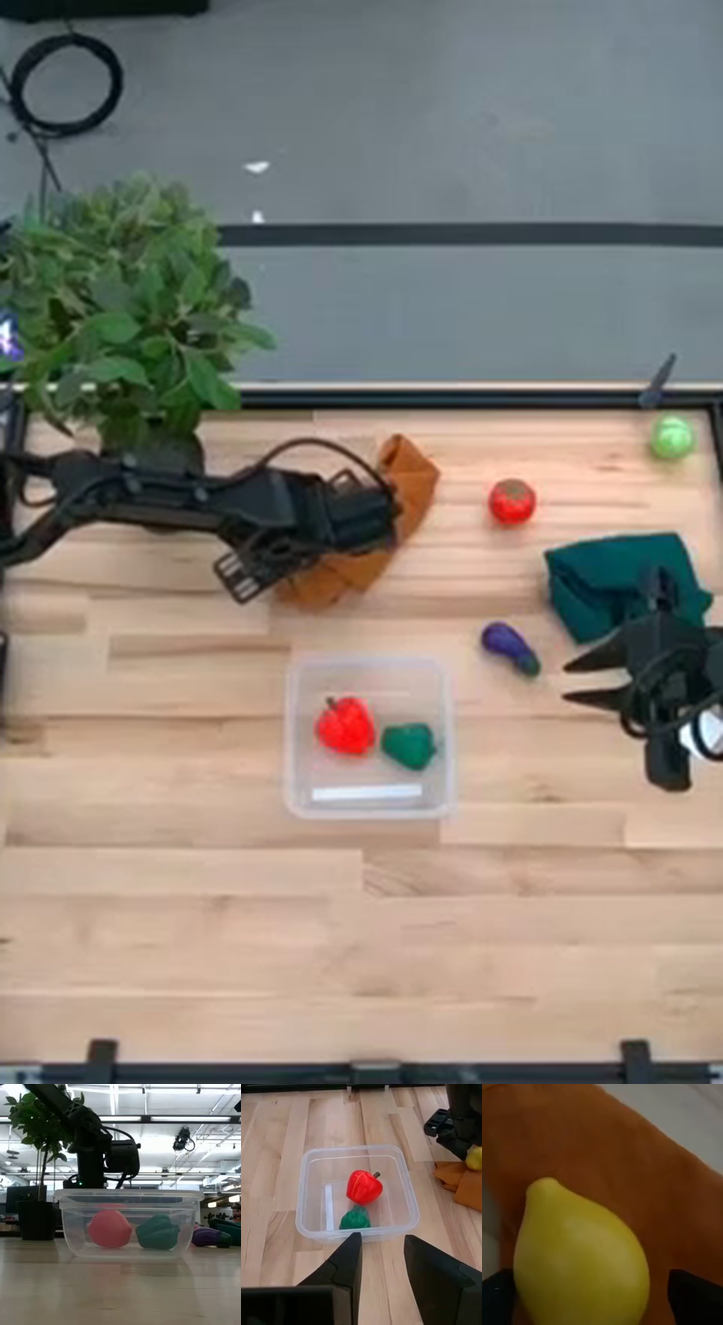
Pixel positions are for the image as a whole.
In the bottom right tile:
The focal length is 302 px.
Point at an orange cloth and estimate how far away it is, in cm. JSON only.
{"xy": [712, 1222], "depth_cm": 11.1}
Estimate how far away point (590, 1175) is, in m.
0.11
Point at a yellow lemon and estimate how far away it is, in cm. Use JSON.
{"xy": [581, 1268], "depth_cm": 8.6}
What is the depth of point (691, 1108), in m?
0.15
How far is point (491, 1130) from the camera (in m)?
0.10
